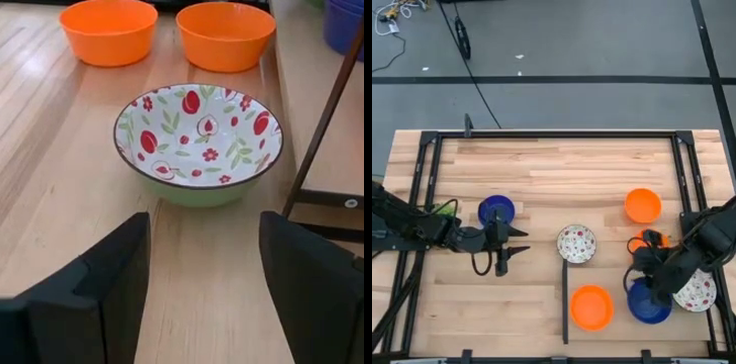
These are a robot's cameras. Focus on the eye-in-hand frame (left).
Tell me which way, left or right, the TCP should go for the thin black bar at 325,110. Pretty sure it's right.
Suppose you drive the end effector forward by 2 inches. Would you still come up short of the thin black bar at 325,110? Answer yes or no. Yes
